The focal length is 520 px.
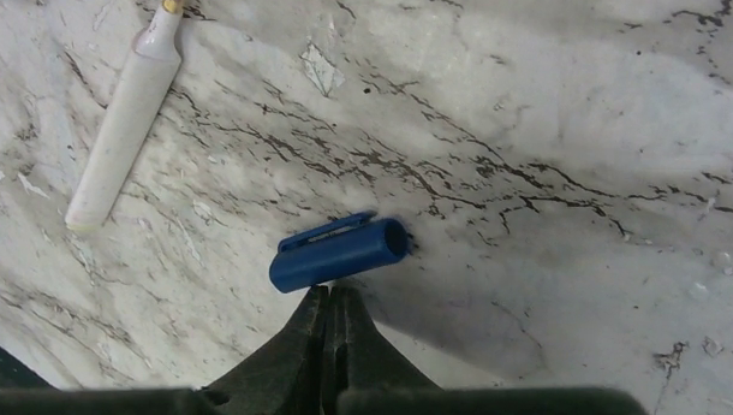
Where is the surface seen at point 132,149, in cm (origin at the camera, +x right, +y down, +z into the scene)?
(-7.2, -1.8, 15.9)

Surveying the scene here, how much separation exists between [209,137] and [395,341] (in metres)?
0.08

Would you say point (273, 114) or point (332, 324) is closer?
point (332, 324)

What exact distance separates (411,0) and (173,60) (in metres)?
0.07

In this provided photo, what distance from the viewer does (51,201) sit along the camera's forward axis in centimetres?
20.8

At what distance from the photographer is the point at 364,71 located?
0.376 feet

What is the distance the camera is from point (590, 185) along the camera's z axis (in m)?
0.10

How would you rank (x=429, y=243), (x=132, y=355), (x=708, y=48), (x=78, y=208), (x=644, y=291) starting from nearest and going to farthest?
(x=708, y=48) → (x=644, y=291) → (x=429, y=243) → (x=78, y=208) → (x=132, y=355)

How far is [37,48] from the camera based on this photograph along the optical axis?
0.17 metres

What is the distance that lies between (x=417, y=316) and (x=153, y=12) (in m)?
0.11

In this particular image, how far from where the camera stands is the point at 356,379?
0.08 metres

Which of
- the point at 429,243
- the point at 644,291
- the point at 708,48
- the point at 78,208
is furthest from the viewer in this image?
the point at 78,208

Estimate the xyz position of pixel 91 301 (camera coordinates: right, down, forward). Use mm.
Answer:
(-126, 43, 234)

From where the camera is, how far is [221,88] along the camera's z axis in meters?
0.14

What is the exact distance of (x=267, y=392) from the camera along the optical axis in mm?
73

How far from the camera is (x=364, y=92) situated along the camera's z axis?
0.383 ft

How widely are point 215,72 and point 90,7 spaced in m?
0.04

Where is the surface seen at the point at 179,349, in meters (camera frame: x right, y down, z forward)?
(-0.079, 0.060, 0.216)

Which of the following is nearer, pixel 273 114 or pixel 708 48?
pixel 708 48

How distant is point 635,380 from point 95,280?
20.8 centimetres

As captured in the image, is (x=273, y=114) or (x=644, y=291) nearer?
(x=644, y=291)

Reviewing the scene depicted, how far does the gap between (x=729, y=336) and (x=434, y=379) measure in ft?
0.24

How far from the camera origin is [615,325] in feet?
0.37
